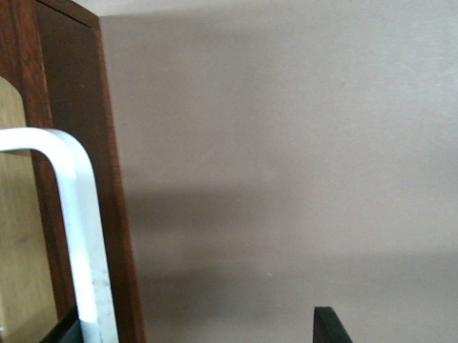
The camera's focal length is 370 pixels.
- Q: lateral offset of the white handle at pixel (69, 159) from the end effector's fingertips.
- About 4.3 cm left.
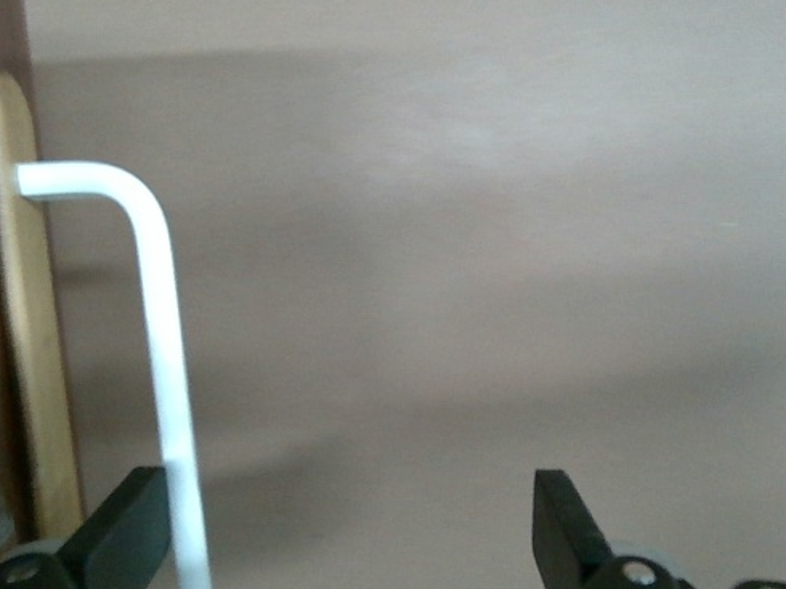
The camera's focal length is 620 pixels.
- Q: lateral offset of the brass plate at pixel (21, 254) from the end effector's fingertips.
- About 8.2 cm left.
